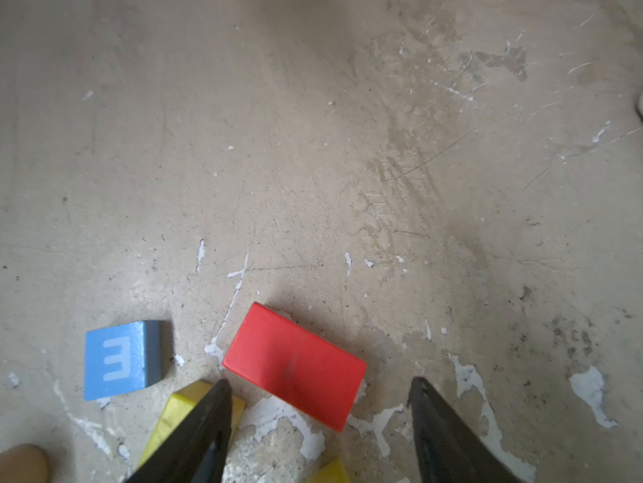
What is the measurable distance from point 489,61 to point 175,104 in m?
0.240

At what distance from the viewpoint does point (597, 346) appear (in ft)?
0.540

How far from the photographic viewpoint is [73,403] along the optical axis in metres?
0.139

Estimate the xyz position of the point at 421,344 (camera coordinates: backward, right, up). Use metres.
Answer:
(-0.158, 0.058, -0.056)

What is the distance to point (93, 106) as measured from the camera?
181 millimetres

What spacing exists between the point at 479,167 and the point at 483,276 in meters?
0.072

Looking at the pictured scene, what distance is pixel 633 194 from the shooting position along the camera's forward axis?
0.193m

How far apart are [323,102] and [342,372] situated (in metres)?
0.165

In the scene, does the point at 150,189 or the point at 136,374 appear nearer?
the point at 136,374

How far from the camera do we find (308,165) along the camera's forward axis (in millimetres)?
181

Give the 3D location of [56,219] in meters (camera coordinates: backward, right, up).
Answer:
(-0.161, -0.159, 0.013)

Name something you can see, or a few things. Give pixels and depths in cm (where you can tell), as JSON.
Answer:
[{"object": "blue cube", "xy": [121, 359], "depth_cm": 13.2}, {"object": "red slab", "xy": [294, 365], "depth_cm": 12.2}, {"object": "yellow cube", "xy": [178, 413]}]

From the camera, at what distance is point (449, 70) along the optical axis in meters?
0.209

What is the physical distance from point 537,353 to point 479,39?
22.3 centimetres

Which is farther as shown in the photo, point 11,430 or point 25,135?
point 25,135

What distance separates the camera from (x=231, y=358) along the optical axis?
12.2 cm

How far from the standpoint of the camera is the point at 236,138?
18.2 centimetres
